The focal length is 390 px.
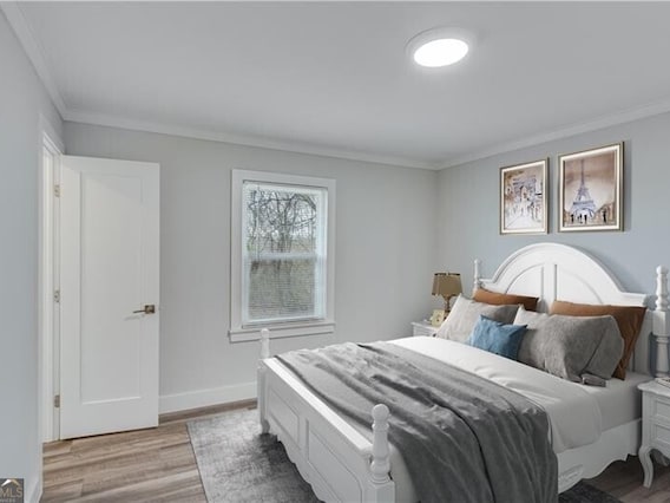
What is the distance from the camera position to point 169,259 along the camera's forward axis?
3384mm

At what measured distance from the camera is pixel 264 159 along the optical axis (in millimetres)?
3783

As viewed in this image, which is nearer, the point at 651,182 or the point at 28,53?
the point at 28,53

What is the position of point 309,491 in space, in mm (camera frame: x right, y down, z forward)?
(-150, 1412, 2312)

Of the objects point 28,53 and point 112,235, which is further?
point 112,235

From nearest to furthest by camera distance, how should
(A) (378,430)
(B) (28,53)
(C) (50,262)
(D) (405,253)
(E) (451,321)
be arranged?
(A) (378,430) < (B) (28,53) < (C) (50,262) < (E) (451,321) < (D) (405,253)

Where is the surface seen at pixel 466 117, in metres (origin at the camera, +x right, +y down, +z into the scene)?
(1.03, -1.06, 3.12)

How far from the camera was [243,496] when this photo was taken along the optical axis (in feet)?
7.37

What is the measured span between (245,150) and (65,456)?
2763mm

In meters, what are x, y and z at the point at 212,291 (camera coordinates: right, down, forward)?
(-1.12, 0.36, 3.57)

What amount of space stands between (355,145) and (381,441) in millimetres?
3019

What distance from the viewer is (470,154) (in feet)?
14.0

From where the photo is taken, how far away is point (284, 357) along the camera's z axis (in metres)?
2.88

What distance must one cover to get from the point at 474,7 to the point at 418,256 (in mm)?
3185

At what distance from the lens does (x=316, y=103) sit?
282 centimetres

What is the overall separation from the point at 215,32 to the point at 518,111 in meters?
2.24

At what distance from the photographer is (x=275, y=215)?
3.89m

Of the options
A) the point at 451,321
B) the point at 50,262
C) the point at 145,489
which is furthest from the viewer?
the point at 451,321

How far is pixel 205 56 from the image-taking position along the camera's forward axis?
83.8 inches

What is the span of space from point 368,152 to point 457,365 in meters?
2.46

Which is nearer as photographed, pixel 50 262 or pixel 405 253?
pixel 50 262

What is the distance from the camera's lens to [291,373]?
2.62m

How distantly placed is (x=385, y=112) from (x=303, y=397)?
2125 millimetres
